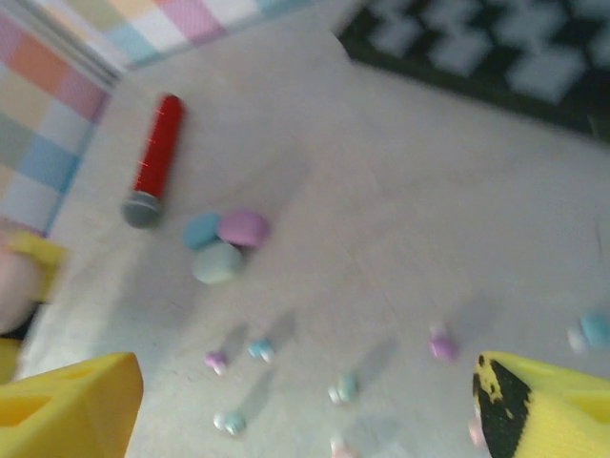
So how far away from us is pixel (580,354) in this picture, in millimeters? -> 250 millimeters
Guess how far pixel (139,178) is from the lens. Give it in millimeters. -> 532 millimeters
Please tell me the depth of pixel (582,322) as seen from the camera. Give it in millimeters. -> 256 millimeters
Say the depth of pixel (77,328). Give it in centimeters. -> 53.7 centimeters
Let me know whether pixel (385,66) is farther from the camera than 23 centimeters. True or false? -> true
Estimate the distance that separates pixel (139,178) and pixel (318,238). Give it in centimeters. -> 29.6 centimeters
